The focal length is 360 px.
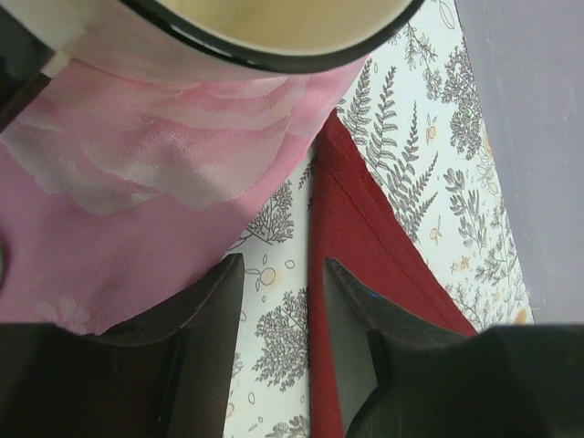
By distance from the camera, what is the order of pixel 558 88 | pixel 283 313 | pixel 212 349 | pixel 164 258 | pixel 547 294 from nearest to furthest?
pixel 212 349, pixel 164 258, pixel 283 313, pixel 558 88, pixel 547 294

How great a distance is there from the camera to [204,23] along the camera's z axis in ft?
0.388

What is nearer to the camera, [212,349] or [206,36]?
[206,36]

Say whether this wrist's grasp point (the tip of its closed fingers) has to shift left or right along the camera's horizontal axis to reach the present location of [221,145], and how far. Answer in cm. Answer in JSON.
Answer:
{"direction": "left", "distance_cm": 2.0}

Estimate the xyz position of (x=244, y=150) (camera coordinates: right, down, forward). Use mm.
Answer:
(-14, -25, 123)

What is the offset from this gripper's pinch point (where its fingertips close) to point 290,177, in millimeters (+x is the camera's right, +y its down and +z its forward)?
(4, -39, 22)

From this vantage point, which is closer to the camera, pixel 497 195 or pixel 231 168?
pixel 231 168

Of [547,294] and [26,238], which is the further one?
[547,294]

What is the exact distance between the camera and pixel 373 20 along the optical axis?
0.067 metres

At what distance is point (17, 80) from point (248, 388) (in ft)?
0.573

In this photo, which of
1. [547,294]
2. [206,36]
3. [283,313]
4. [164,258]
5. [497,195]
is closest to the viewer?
[206,36]

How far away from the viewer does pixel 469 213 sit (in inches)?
11.20

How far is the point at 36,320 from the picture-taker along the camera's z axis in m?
0.106

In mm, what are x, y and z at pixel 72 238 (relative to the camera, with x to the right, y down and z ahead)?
(-62, 5, 104)

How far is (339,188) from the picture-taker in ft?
0.618

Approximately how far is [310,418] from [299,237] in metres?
0.122

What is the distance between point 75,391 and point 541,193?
37.3 centimetres

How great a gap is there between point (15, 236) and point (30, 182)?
16mm

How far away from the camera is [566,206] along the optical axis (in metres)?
0.308

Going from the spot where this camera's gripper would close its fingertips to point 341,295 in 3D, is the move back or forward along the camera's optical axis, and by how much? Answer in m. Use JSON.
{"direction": "back", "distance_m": 0.048}

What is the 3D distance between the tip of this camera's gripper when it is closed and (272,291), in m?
0.036

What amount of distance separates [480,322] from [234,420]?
0.896 ft

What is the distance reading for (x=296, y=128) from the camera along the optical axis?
5.20 inches

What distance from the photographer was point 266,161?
0.125 m

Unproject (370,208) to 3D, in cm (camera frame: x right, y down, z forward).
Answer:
(5.0, -0.8, 20.6)

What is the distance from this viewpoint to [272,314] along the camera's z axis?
0.603ft

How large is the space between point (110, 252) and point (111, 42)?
2.77 inches
